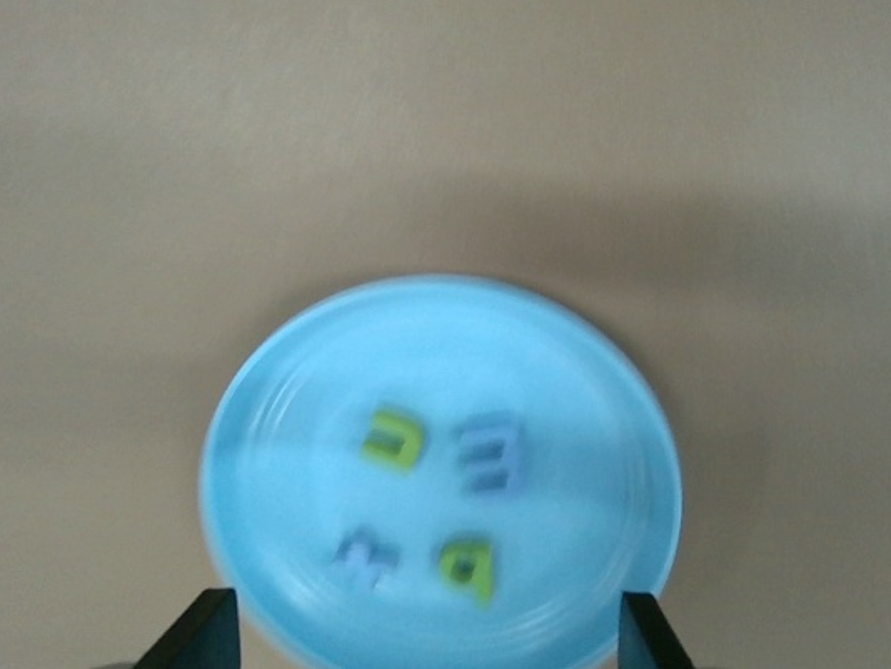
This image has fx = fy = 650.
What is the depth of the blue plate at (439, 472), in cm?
26.8
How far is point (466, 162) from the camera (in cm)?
25.1
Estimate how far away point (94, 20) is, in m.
0.241
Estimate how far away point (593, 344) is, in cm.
24.2
